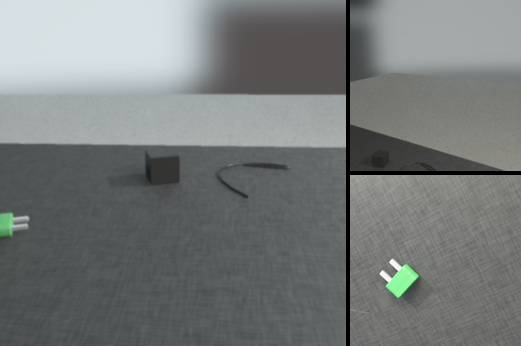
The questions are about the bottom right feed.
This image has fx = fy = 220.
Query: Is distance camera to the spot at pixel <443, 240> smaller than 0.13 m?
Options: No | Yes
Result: No
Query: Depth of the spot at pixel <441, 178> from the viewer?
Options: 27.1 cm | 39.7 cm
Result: 27.1 cm
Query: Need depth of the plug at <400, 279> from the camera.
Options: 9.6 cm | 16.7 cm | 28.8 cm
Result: 28.8 cm
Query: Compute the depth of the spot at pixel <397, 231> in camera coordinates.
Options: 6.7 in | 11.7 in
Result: 11.7 in
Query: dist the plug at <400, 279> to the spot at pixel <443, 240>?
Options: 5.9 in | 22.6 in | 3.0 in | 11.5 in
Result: 3.0 in
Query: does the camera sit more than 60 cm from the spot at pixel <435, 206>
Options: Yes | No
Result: No
